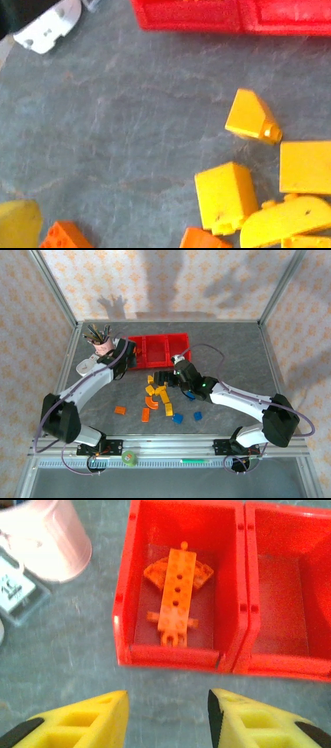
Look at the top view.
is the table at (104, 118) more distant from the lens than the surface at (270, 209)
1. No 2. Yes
2
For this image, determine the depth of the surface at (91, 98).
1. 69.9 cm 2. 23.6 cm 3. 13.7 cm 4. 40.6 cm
4
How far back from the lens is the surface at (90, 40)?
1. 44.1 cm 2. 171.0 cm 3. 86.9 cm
1
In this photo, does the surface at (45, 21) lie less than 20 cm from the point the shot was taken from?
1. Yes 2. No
2
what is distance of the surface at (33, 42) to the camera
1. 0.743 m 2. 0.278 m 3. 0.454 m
3
